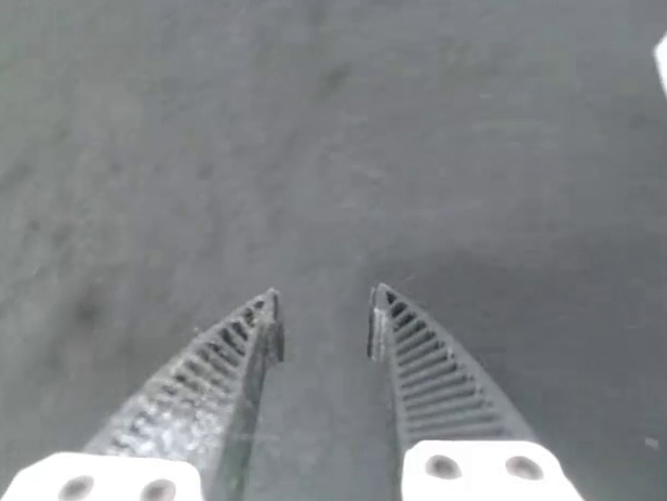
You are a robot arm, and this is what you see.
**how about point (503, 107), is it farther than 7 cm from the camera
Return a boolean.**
True

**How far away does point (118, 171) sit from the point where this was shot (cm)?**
17.9 cm

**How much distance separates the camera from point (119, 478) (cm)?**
7.4 cm

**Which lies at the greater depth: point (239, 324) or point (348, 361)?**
Point (348, 361)

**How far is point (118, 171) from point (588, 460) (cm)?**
18.0 cm

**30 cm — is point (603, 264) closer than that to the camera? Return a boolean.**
True

